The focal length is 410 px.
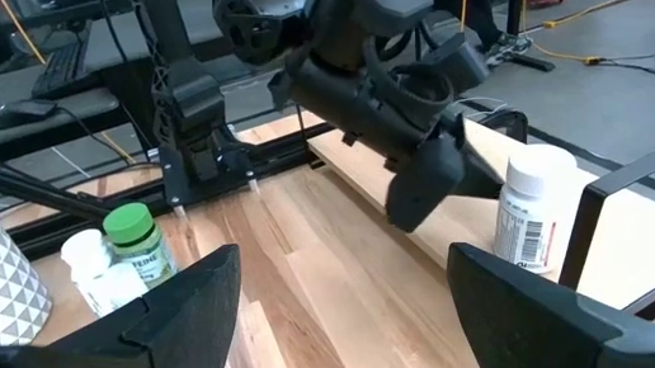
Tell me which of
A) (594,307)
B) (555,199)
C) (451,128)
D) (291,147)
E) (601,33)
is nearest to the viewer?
(594,307)

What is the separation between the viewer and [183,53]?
481 millimetres

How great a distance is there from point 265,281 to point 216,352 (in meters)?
0.35

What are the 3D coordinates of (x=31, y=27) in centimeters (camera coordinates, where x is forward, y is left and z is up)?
(292.4, 217.4, 114.9)

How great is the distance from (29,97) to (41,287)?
2.257 feet

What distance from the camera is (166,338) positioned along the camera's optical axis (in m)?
0.06

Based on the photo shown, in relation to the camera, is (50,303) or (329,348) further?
(50,303)

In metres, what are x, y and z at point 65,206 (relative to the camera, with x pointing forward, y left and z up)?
(0.505, 0.331, -0.028)

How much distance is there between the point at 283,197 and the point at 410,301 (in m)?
0.24

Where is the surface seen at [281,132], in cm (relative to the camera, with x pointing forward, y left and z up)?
(70.5, 8.0, 8.8)

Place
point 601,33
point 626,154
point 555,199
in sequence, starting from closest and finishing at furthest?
point 555,199 < point 626,154 < point 601,33

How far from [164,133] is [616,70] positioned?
299.3 cm

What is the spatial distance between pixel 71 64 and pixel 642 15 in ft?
13.22

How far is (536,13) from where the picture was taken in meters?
3.75

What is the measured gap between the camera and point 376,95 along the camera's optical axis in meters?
0.31

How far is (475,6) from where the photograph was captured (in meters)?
2.78

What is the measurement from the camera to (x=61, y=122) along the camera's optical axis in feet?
2.57

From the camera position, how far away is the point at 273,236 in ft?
1.60

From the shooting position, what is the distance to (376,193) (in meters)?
0.45

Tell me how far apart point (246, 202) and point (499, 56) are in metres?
2.98

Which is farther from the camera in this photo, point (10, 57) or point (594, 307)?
point (10, 57)

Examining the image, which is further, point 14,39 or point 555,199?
point 14,39

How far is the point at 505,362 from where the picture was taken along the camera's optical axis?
8.1cm
